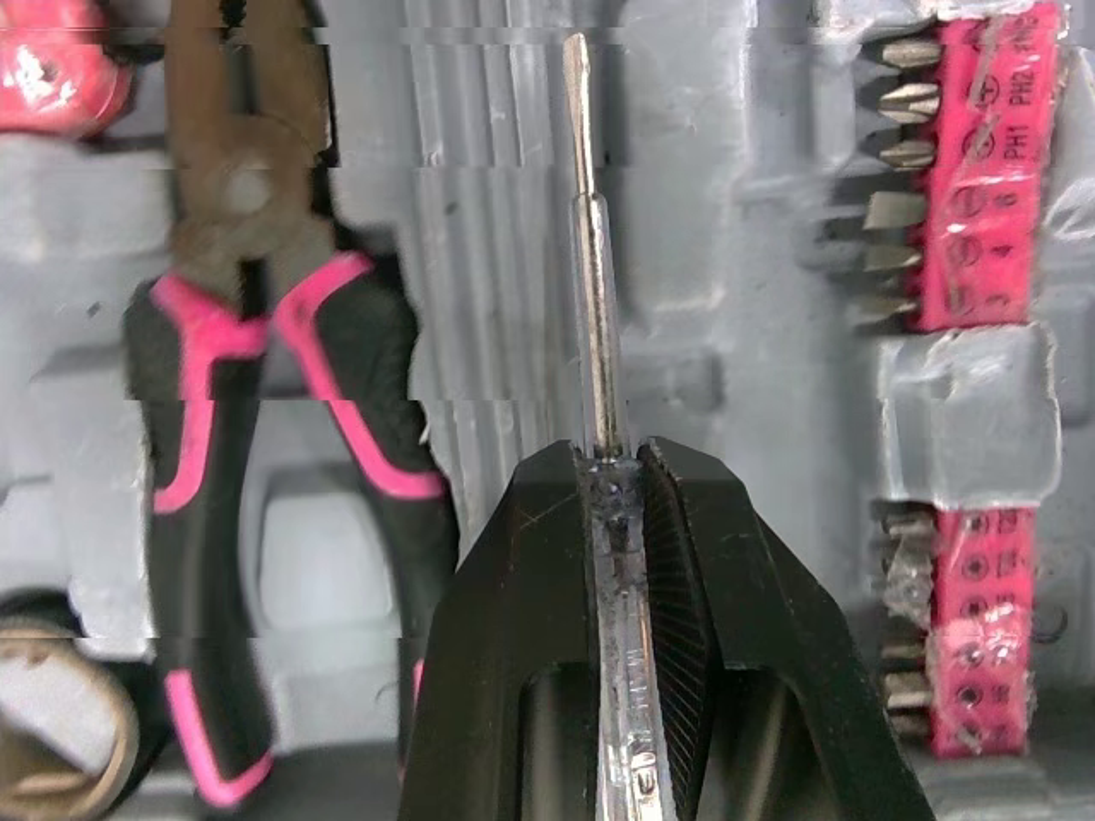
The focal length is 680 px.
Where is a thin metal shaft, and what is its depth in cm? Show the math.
Pixel: (599, 329)
Edge pixels: (570, 37), (608, 459)
Size in the image = √((608 − 570)² + (459 − 37)²) = 424 px
Physical size ≈ 6.3 cm
Depth = focal length × physical size / size in the image = 680 × 6.3 / 424 = 10.1 cm
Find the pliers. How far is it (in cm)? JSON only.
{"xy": [248, 166], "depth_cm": 10.5}
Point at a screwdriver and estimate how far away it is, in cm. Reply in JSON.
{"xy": [633, 756], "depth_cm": 9.2}
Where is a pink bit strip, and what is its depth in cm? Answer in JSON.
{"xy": [295, 317], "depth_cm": 10.6}
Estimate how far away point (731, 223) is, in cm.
10.6
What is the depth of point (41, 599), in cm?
12.6
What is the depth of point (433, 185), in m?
0.104
